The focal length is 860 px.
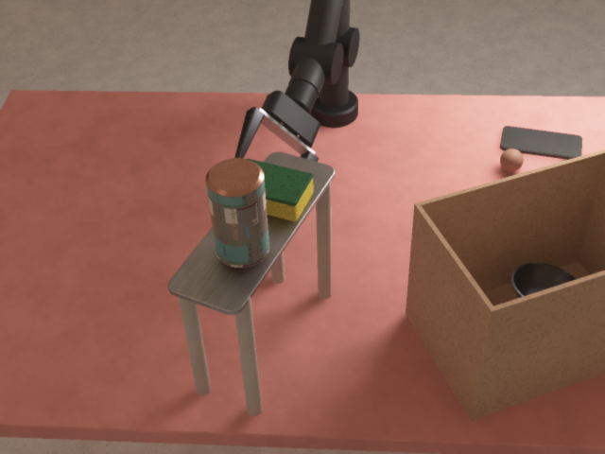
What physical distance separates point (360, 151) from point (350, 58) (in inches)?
6.59

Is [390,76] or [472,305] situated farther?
[390,76]

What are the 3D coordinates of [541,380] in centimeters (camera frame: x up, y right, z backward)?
(-20.3, 31.5, -114.0)

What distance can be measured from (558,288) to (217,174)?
418 millimetres

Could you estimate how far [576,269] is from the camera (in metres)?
1.331

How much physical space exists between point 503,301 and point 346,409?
303mm

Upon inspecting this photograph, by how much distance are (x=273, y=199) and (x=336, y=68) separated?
1.452 ft

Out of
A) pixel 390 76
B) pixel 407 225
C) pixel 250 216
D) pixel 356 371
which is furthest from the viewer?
pixel 390 76

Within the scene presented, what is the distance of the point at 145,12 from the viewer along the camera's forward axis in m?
3.462

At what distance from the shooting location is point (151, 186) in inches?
59.29

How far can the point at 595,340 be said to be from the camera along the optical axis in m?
1.122

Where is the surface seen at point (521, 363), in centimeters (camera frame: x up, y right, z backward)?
(-17.3, 27.7, -109.3)

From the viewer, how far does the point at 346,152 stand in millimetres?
1559

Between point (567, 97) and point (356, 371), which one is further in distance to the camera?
point (567, 97)

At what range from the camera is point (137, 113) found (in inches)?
65.56

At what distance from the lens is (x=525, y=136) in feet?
5.132

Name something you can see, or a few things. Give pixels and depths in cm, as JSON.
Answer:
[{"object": "ball", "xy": [511, 160], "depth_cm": 147.9}]

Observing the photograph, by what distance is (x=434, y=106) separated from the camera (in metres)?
1.653
